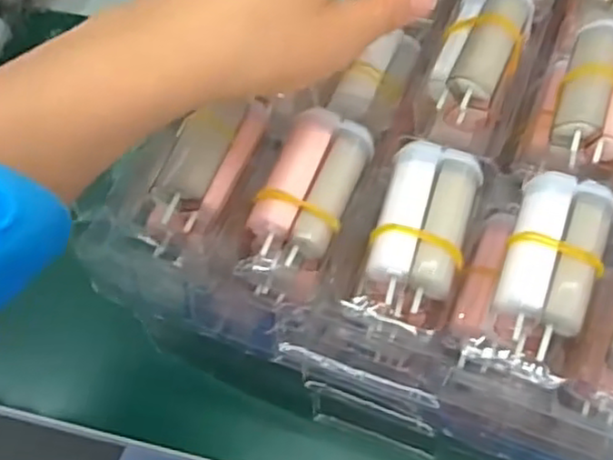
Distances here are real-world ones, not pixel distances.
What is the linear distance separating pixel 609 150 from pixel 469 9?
0.326ft

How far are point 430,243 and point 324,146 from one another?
0.063m

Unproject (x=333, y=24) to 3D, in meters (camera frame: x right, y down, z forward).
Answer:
(0.010, -0.078, 0.258)

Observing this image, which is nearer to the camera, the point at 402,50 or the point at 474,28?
the point at 474,28

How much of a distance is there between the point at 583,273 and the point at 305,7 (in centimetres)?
14.4

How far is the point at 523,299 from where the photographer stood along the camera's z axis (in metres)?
0.252

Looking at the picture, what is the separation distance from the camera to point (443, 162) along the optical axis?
10.97 inches

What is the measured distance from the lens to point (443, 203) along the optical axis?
0.892ft

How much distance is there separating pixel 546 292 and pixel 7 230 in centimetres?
18.7

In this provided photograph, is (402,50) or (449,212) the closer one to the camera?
(449,212)

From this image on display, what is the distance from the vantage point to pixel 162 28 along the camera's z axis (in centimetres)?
23.3

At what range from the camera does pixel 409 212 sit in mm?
272

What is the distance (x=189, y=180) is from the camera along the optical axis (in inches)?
11.40

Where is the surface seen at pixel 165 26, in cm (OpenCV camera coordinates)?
(-4.8, -6.9, 23.4)

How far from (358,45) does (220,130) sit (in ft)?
0.241

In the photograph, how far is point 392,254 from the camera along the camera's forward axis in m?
0.264

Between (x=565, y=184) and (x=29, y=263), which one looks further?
(x=565, y=184)

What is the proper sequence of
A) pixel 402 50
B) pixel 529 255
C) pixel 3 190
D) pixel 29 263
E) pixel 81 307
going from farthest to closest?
1. pixel 81 307
2. pixel 402 50
3. pixel 529 255
4. pixel 29 263
5. pixel 3 190

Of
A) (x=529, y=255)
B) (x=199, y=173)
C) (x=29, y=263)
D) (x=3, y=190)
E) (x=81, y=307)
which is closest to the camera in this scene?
(x=3, y=190)

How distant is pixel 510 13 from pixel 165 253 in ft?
0.654

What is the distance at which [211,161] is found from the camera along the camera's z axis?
0.973ft

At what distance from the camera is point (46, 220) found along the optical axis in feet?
0.724

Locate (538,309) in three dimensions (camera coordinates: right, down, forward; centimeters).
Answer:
(8.7, 3.0, 24.9)
